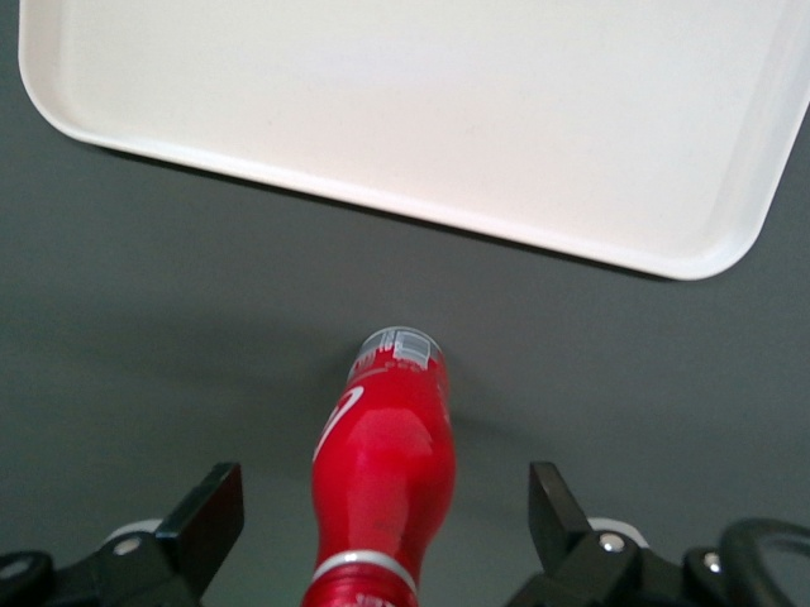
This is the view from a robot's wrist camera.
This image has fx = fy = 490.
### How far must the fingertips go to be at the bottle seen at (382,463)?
0.3 centimetres.

